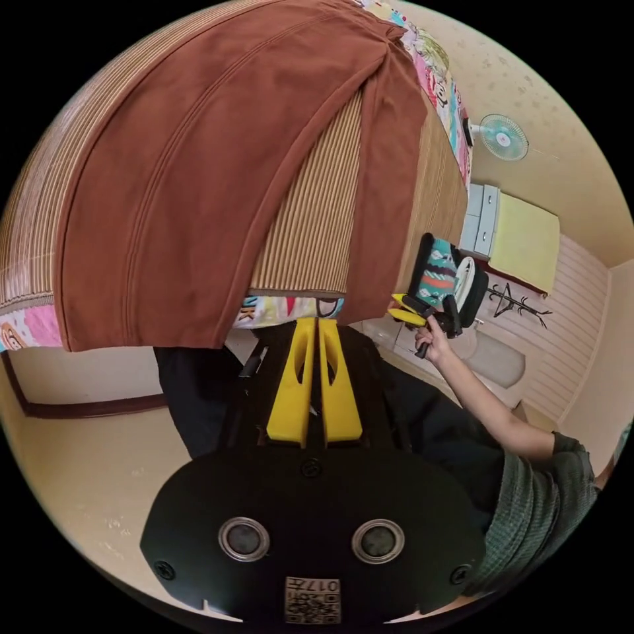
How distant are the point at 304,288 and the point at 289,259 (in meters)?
0.079

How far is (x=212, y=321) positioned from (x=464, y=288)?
133.5 centimetres

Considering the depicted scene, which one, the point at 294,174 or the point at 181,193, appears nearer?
the point at 181,193

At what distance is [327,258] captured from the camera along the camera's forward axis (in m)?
0.427

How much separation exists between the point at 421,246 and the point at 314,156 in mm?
714

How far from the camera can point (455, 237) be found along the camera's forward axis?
3.893ft

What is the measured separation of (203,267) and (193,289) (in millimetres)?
41

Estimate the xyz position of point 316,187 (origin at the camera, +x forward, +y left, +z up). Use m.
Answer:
(0.326, 0.010, 0.284)

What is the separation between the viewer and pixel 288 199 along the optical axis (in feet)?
0.987

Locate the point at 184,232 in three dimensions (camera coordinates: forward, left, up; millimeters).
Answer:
(221, 212, 142)

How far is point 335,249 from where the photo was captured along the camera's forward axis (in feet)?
1.410

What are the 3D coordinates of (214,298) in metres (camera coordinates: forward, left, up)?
(0.298, 0.190, 0.045)

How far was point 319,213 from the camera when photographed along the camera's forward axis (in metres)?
0.359

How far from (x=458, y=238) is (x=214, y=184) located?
5.913 feet

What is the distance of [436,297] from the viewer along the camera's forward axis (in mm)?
815

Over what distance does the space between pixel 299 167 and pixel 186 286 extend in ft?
0.983

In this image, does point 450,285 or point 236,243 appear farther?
point 450,285

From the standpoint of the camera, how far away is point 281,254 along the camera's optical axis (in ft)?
1.134

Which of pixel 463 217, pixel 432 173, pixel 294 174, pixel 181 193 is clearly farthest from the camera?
pixel 463 217

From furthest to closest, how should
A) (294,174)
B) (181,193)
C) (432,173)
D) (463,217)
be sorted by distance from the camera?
(463,217) > (432,173) > (294,174) > (181,193)

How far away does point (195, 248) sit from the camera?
0.801 feet

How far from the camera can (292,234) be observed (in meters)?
0.341
